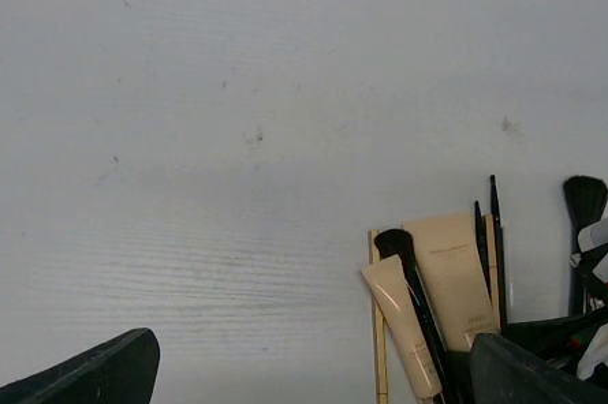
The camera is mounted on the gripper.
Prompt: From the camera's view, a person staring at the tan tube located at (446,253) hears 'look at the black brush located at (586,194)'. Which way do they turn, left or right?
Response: Right.

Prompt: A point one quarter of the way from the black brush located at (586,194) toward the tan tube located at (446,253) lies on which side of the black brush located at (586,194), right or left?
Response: Left.

